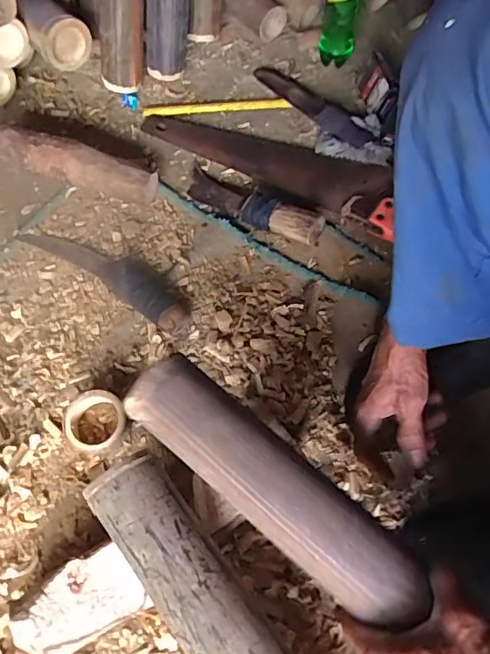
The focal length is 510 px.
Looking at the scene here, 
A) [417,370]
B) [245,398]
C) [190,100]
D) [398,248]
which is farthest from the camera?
[190,100]

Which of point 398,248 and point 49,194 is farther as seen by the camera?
point 49,194

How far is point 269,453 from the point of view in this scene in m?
0.445

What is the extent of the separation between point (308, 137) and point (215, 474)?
58.7 cm

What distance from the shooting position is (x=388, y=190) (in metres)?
0.749

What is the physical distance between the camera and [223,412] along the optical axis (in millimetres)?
456

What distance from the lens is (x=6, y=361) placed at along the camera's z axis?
0.669 metres

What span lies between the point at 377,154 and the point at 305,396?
39.0cm

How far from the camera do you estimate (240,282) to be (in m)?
0.708

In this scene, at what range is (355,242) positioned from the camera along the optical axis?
733mm

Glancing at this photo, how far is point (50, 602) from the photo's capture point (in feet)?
1.622

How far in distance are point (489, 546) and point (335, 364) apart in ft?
0.842

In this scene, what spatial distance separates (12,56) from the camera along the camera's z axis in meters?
0.774

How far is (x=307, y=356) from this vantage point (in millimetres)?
657

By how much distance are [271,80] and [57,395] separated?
2.033 feet

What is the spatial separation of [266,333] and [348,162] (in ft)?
1.031

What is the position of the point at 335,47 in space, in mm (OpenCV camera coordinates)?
(152, -468, 858)

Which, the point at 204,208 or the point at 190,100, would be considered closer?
the point at 204,208

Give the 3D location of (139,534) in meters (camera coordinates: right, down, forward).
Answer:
(-0.096, 0.188, 0.466)

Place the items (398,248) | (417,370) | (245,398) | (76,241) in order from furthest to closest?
(76,241)
(245,398)
(417,370)
(398,248)

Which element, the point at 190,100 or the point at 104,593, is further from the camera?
the point at 190,100

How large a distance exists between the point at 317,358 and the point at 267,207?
223 mm

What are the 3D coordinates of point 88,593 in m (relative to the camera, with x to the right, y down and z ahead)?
(-0.154, 0.261, 0.503)
